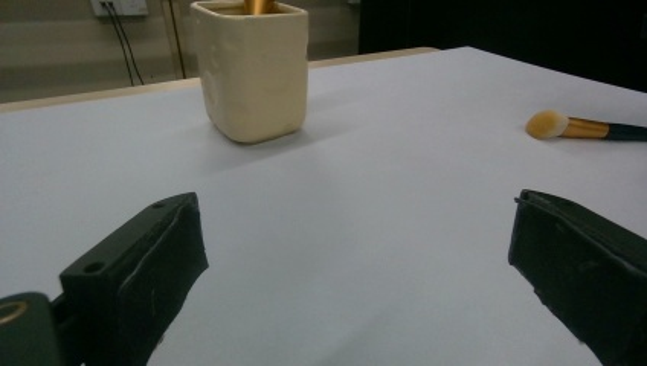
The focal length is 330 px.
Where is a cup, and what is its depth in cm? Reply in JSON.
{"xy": [251, 46], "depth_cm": 25.3}
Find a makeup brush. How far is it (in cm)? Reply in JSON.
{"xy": [548, 125], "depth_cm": 34.2}
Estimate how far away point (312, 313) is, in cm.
17.1
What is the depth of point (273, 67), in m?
0.27
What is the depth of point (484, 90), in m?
0.47
